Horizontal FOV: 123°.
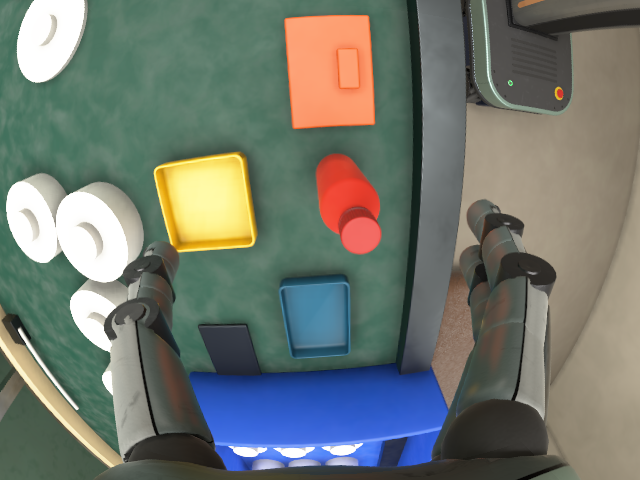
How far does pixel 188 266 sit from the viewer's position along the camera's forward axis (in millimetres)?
422

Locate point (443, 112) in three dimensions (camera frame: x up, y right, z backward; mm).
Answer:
(149, 144, -307)

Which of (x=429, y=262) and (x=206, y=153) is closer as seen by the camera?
(x=206, y=153)

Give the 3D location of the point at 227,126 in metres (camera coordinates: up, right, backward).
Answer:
(0.140, -0.114, -0.339)

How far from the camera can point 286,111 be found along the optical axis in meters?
0.336

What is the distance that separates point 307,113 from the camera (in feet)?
1.084

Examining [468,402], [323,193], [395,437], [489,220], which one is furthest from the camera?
[395,437]

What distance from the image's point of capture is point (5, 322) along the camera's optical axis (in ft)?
1.446

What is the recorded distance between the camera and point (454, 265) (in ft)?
4.229

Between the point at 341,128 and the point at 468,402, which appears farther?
the point at 341,128

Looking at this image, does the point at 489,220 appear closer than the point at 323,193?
Yes

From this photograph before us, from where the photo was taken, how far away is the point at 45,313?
0.466 metres

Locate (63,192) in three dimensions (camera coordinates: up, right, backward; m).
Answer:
(0.077, -0.414, -0.353)

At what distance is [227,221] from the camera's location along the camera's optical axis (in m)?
0.388

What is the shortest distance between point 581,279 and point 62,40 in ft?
7.957

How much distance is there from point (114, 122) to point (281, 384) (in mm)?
506

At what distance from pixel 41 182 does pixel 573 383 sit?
10.251 ft

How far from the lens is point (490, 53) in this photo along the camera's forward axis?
0.682 metres

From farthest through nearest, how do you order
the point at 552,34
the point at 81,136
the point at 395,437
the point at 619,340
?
1. the point at 619,340
2. the point at 552,34
3. the point at 395,437
4. the point at 81,136

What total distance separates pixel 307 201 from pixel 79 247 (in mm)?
335

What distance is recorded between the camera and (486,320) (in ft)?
0.197

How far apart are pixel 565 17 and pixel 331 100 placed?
0.783 meters

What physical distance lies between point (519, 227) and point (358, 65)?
28.8cm
